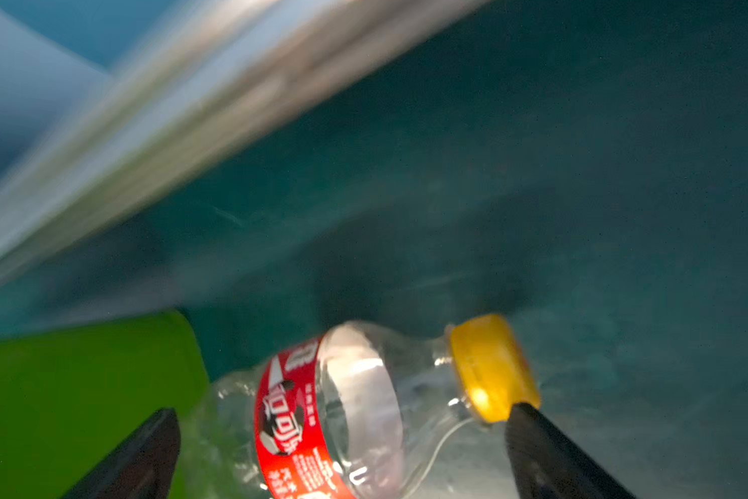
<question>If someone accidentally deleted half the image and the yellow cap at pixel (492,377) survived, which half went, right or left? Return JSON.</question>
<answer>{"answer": "left"}</answer>
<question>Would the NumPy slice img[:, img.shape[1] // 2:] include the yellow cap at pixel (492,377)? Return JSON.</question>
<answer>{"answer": "yes"}</answer>
